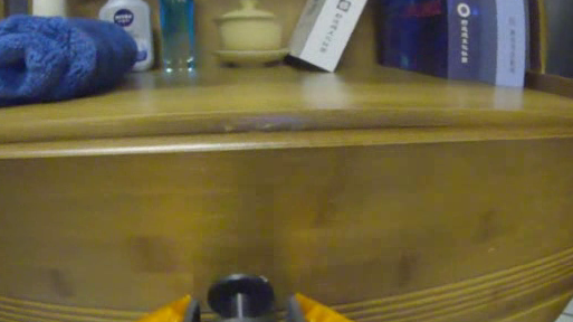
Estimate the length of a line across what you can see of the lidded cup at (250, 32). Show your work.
Physical span: about 6.8 cm
Edge pixels: (219, 32), (282, 32)
Span in pixels = 282 - 219 = 63 px
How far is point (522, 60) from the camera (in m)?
0.246
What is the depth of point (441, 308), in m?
0.158
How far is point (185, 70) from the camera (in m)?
0.365
